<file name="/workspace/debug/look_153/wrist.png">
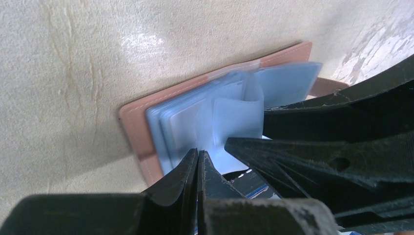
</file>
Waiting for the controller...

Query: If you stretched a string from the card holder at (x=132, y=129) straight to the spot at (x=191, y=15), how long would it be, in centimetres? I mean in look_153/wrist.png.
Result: 7.4
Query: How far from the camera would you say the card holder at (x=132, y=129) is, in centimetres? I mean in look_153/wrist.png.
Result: 12.8
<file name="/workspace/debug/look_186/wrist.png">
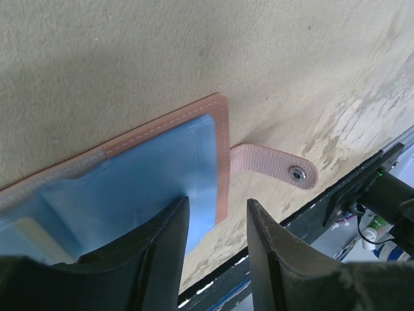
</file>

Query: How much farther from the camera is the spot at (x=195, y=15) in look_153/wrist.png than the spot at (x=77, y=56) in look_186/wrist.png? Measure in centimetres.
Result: 2.6
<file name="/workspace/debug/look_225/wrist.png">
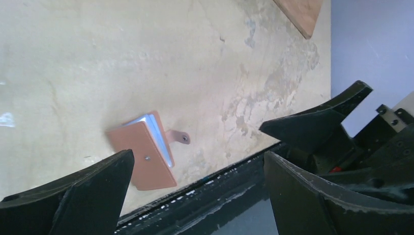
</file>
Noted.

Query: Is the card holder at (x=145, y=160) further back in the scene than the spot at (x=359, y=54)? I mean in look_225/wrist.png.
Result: no
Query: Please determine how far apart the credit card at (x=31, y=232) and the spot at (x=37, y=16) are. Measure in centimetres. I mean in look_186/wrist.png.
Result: 7.3
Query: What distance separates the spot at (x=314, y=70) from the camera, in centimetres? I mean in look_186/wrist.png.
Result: 16.7
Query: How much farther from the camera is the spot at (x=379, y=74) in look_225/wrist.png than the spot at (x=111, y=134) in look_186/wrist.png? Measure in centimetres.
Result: 50.0
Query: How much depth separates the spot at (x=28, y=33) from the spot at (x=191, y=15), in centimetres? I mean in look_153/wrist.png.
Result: 3.2
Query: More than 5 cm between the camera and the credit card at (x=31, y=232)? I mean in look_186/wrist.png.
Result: yes
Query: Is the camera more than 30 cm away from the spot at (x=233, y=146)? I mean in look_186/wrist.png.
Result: no
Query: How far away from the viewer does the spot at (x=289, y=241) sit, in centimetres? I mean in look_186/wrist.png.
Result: 8.6
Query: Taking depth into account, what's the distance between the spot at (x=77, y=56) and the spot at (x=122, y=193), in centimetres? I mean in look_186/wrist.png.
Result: 5.7
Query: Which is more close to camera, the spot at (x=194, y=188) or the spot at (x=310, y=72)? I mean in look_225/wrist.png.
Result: spot at (x=194, y=188)
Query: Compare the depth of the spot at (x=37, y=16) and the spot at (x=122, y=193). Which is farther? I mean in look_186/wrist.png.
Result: spot at (x=122, y=193)
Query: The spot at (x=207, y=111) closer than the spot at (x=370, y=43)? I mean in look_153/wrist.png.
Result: yes
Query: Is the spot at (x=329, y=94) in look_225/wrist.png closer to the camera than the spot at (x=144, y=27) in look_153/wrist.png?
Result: no
